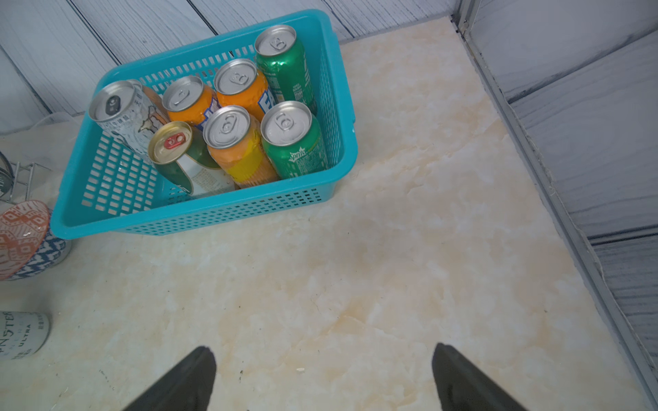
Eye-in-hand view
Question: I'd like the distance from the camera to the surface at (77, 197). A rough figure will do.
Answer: 0.27 m

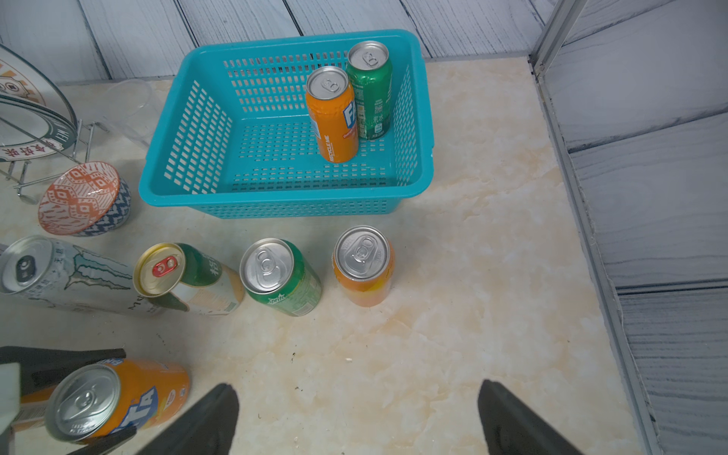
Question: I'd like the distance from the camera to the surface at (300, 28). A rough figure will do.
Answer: 0.46 m

